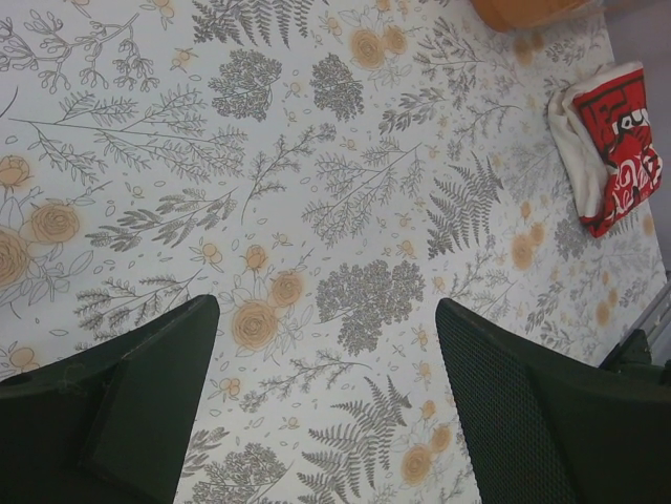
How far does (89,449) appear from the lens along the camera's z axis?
7.3 centimetres

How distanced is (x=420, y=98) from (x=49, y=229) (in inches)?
14.42

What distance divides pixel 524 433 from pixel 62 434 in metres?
0.084

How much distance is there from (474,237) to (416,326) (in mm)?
132

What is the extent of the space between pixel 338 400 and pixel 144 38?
338mm

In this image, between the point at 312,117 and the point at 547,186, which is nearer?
the point at 312,117

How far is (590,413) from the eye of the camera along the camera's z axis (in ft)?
0.203

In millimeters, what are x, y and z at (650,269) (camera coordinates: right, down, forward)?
(567, 24, 713)

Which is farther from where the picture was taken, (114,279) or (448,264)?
(448,264)

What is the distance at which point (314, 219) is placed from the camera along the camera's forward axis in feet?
1.218

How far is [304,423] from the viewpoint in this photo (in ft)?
1.186

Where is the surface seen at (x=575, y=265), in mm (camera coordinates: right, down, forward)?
(358, 13, 590)

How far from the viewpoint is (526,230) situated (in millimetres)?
532

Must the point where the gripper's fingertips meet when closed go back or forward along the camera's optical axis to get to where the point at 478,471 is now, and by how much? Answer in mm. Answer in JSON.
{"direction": "back", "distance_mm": 42}

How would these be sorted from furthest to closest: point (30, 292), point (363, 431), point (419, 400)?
point (419, 400)
point (363, 431)
point (30, 292)

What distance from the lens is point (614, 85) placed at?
0.599 meters

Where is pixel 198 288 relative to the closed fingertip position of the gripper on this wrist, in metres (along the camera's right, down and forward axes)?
(-0.098, 0.007, 0.169)

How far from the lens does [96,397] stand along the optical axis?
7.5cm

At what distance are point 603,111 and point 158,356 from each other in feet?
2.257

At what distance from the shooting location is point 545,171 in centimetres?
55.8

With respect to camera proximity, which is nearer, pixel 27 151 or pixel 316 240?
pixel 27 151

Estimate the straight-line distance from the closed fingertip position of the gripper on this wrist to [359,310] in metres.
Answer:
0.249

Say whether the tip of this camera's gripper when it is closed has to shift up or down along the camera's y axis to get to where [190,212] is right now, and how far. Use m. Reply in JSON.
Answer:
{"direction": "up", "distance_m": 0.051}

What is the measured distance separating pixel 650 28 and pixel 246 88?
67.4 cm

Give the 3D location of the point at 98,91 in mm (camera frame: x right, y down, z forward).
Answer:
(-161, -115, 286)

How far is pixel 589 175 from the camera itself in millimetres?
571

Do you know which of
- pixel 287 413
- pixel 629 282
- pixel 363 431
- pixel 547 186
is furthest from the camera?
pixel 629 282
